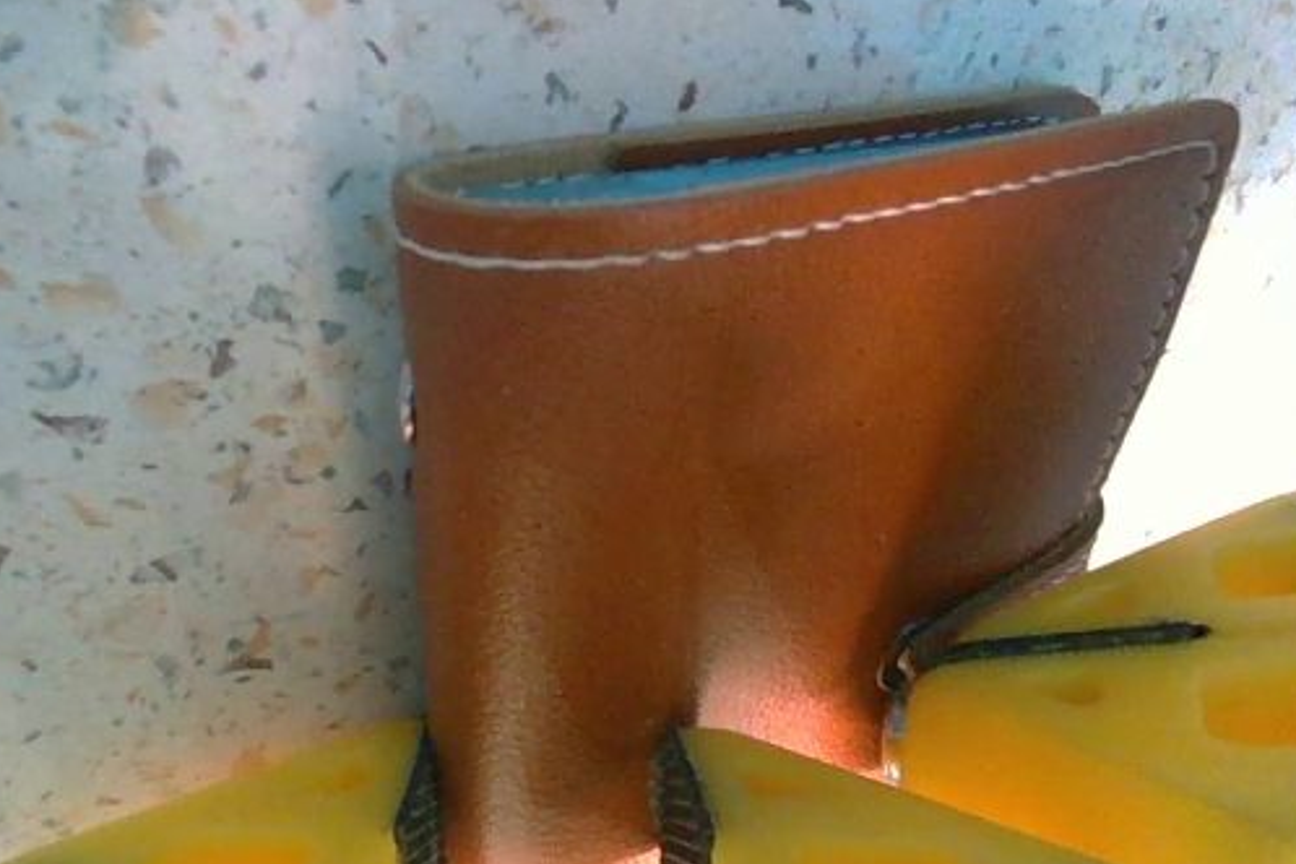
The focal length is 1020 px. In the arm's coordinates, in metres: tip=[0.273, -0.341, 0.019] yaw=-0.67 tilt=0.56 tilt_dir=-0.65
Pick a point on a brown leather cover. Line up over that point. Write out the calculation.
Brown leather cover: pixel (740, 425)
Where the gripper would land: (555, 776)
Gap right in the image ~ 0.010 m
Gap up in the image ~ 0.039 m
Image right, in the arm's axes = (cos(yaw), sin(yaw)) = (cos(-0.67), sin(-0.67)) = (0.784, -0.621)
Image up, in the arm's axes = (-sin(yaw), cos(yaw)) = (0.621, 0.784)
Move = gap right * image right + gap up * image up = 0.010 * (0.784, -0.621) + 0.039 * (0.621, 0.784) = (0.032, 0.024) m
Goal = tip + move = (0.273, -0.341) + (0.032, 0.024) = (0.305, -0.317) m
Length of the move = sqrt(0.032**2 + 0.024**2) = 0.040 m
Lined up to begin with (within 0.02 m)? 0.040 >= 0.02, so no
